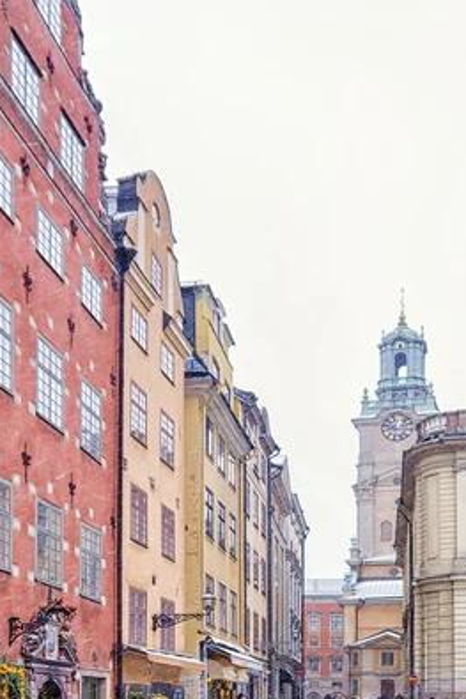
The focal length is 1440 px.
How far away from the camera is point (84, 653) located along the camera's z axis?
2850cm

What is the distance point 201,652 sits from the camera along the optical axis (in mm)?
40197

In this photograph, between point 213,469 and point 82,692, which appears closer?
point 82,692

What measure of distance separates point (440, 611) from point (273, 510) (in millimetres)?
16448

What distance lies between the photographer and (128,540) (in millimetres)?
32573

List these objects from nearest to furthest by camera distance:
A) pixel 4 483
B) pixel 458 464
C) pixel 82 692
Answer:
pixel 4 483 < pixel 82 692 < pixel 458 464

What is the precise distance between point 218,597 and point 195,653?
5.52m

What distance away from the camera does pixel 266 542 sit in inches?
2665

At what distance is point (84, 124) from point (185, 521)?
15545mm

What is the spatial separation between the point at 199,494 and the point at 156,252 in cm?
890

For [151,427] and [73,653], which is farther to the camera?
[151,427]

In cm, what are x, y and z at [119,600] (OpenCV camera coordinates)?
(-246, 547, 3135)

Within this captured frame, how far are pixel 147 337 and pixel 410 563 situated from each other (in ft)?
135

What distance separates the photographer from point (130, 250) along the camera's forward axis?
3277 centimetres

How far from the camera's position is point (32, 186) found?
26.0 metres

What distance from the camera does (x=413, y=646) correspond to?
67070 millimetres

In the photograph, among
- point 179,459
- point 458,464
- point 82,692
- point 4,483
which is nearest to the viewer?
point 4,483

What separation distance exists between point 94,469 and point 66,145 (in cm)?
669

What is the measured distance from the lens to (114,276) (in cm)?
3246

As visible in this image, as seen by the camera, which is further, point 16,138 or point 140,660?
point 140,660

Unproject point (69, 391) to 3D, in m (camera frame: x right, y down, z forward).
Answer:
(-3.19, 0.83, 28.27)

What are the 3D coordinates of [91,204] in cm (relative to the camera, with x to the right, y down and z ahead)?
(-300, -307, 3056)

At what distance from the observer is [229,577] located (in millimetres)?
50385
